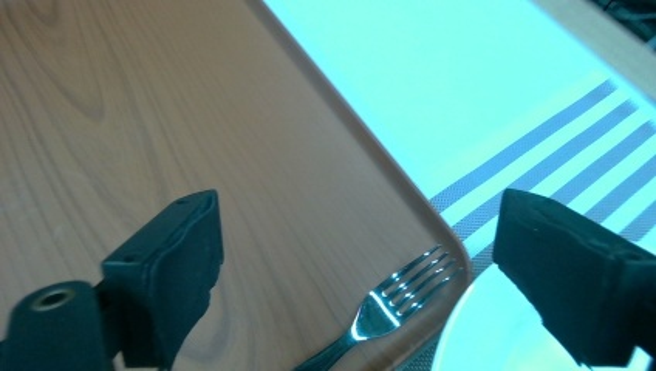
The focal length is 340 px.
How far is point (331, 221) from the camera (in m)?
0.214
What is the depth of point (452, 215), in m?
0.227
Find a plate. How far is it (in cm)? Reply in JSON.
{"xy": [497, 337], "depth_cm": 16.8}
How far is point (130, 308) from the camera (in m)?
0.061
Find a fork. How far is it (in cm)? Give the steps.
Pixel: (395, 300)
Edge pixels: (363, 301), (389, 331)
Span in the image = sqrt((389 - 363)^2 + (331 - 301)^2) = 40 px
Actual span ≈ 2.2 cm
Distance = focal length * actual span / span in the image = 340 * 2.2 / 40 = 18.7 cm
